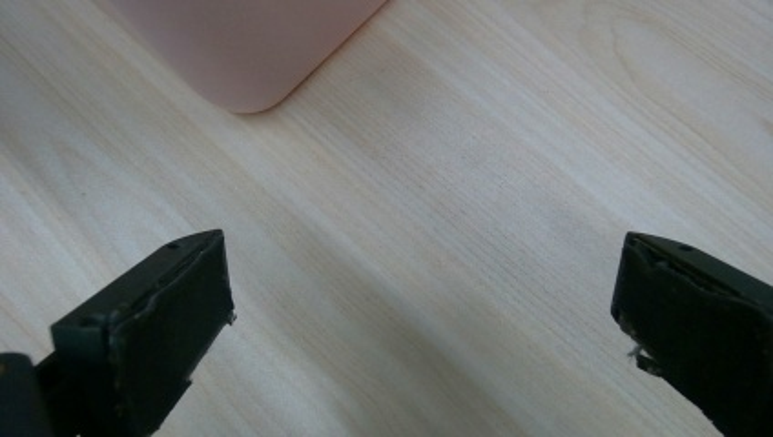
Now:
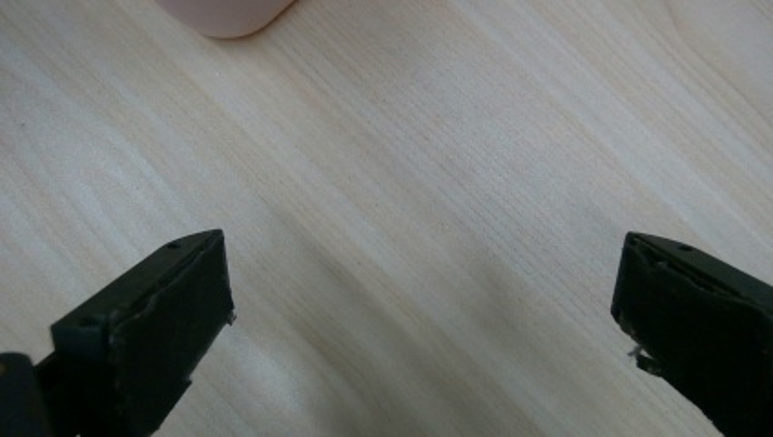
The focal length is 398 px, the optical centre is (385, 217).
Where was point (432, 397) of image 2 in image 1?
[439, 419]
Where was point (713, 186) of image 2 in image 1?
[681, 214]
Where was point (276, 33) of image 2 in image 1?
[289, 106]
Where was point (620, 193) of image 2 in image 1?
[597, 225]
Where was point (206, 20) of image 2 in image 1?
[232, 100]
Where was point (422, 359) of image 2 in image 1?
[427, 384]
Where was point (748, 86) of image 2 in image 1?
[702, 125]
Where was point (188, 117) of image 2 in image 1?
[218, 180]
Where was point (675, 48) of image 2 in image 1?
[634, 96]
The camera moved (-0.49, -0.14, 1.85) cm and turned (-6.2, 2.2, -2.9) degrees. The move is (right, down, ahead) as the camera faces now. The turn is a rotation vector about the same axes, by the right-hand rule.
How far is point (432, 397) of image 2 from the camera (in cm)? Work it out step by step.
Match in image 1: (439, 419)
Lens distortion: small
Without the rotation = (439, 419) rotated by (6.2, -2.2, 2.9) degrees = (413, 369)
Parallax in y = 369 - 397 = -28 px
Pixels from centre = 369 - 217 = 152 px
Depth = (focal length · move down - pixels from centre · move ahead) / parallax = (398 · (-0.14) - 152 · 1.85) / (-28) = (-55.72 - 281.2) / (-28) = -336.92 / (-28) = 12.0 cm
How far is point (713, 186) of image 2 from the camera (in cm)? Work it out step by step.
Match in image 1: (681, 214)
Lens distortion: small
Without the rotation = (681, 214) rotated by (6.2, -2.2, 2.9) degrees = (660, 186)
Parallax in x = 660 - 713 = -53 px
Pixels from centre = 660 - 385 = 275 px
Depth = (focal length · move right - pixels from centre · move ahead) / parallax = (398 · (-0.49) - 275 · 1.85) / (-53) = (-195.02 - 508.75) / (-53) = -703.77 / (-53) = 13.3 cm
